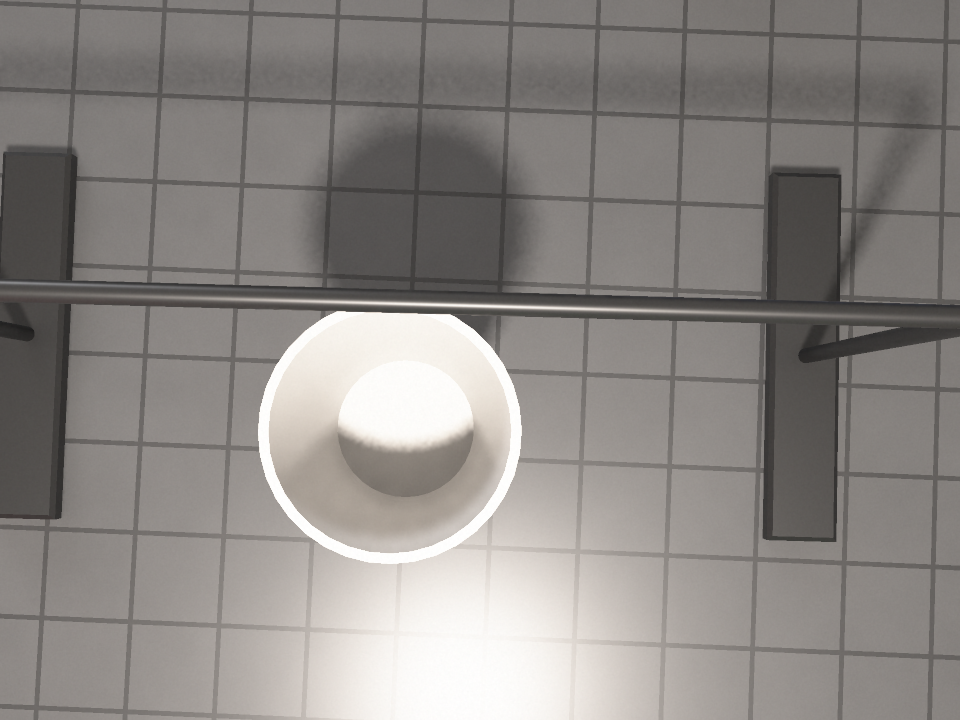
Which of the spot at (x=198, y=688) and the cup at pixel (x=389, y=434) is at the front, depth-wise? the cup at pixel (x=389, y=434)
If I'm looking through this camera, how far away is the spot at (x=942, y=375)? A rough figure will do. ~53 centimeters
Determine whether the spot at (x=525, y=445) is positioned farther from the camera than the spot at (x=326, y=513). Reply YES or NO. YES
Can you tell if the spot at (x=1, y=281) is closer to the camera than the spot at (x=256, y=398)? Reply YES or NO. YES
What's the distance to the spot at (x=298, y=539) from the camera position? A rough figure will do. ~53 centimeters
